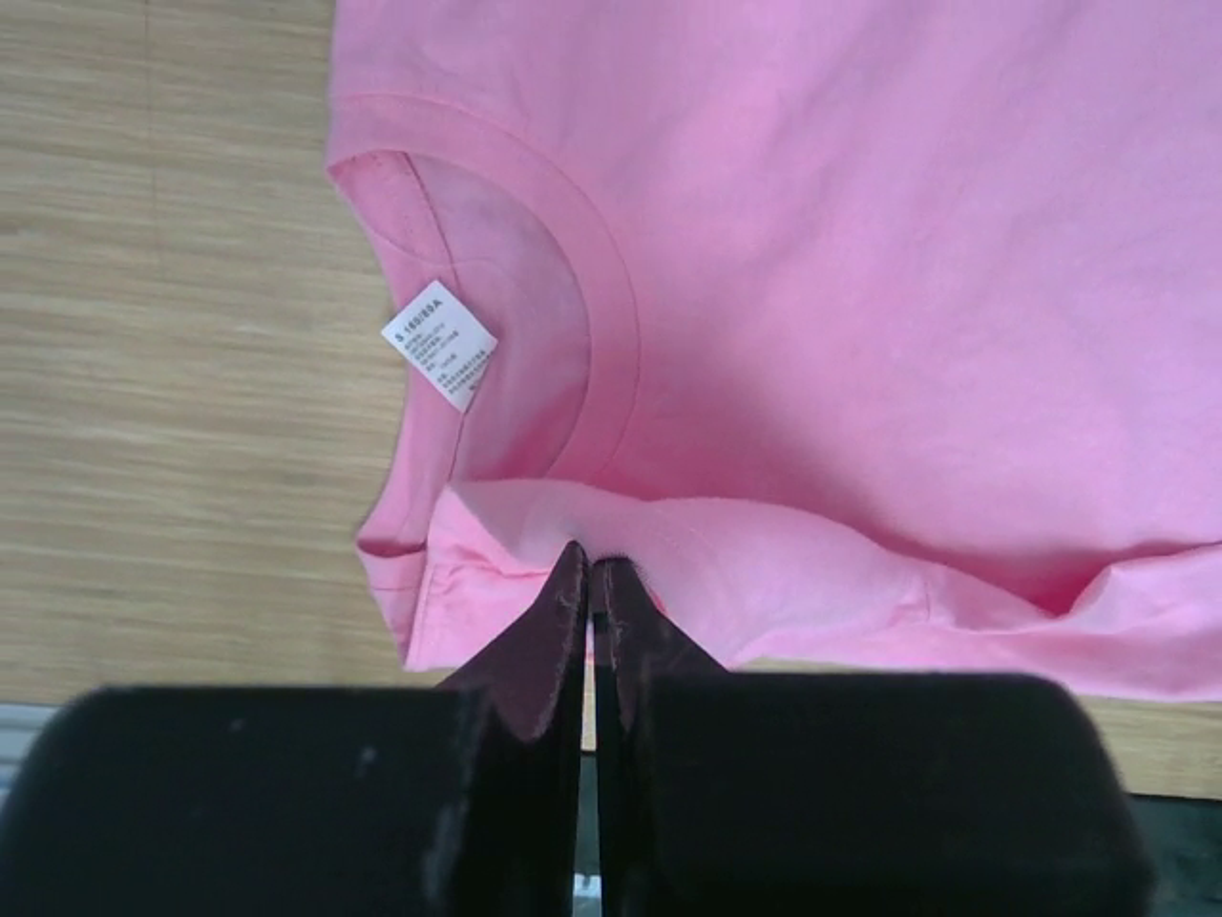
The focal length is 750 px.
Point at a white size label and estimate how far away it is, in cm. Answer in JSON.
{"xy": [434, 333], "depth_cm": 27.0}
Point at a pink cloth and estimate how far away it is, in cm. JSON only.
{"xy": [846, 285], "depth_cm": 26.2}
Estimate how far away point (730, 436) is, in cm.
29.4
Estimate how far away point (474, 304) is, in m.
0.266
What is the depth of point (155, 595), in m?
0.338
